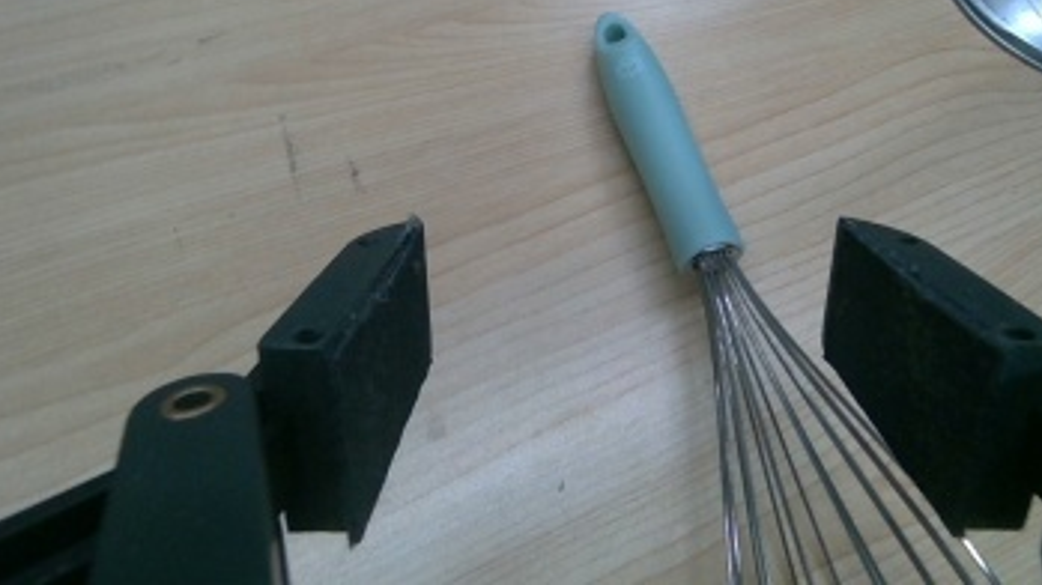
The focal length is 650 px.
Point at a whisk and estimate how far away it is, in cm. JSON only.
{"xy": [831, 520], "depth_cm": 18.6}
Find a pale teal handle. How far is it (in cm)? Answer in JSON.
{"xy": [694, 219], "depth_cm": 20.6}
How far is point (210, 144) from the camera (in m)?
0.248
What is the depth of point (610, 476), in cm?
19.2
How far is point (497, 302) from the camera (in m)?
0.219
